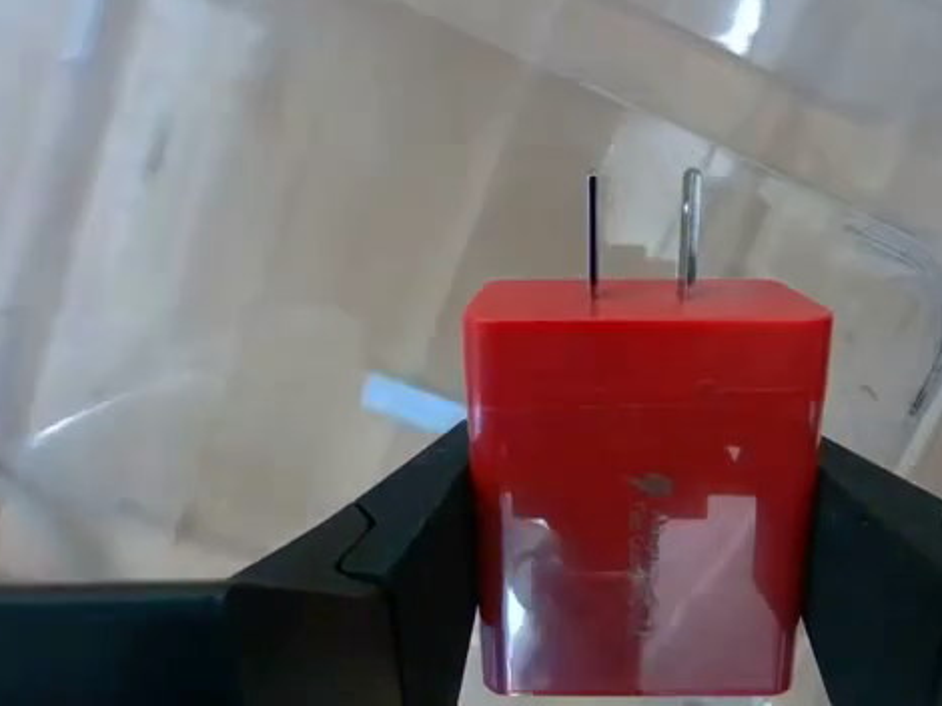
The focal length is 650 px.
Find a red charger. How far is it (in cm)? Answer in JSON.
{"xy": [646, 382], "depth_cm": 7.9}
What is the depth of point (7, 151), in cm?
14.9
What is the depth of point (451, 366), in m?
0.164
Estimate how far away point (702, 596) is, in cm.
8.7
